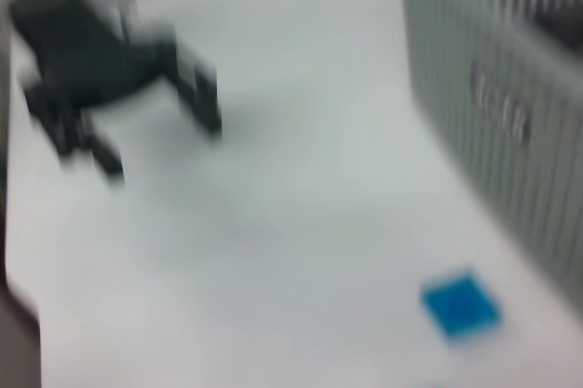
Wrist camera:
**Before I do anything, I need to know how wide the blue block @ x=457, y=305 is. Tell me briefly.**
Around 3.2 cm, I'd say.

